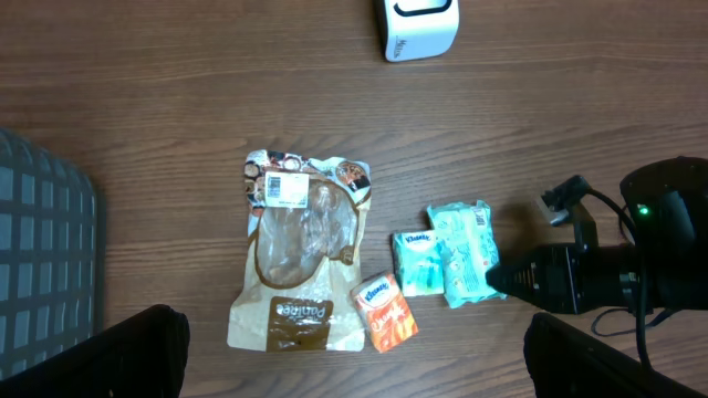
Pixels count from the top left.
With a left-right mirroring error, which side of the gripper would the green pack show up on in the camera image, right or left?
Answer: left
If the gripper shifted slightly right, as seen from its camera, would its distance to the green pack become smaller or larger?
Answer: smaller
